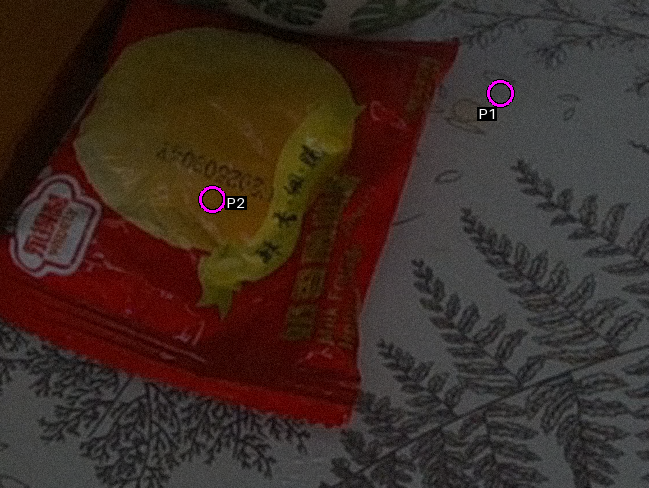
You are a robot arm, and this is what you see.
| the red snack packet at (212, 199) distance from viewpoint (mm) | 183 |
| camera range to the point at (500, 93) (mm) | 225 |
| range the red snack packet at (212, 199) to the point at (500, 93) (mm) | 84 |
